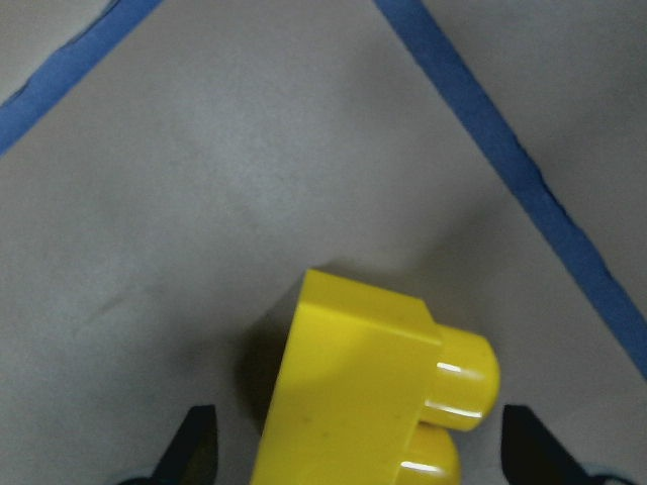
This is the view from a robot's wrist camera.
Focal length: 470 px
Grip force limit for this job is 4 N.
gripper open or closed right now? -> It's open, with the two black fingertips spread well apart.
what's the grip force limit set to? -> 4 N
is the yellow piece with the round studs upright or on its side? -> On its side, studs facing right
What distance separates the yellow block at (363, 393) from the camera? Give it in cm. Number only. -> 11.7
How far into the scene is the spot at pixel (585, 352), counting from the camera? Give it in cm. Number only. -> 14.5
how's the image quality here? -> The image is a bit soft and dimly lit, but the main object is still clear.
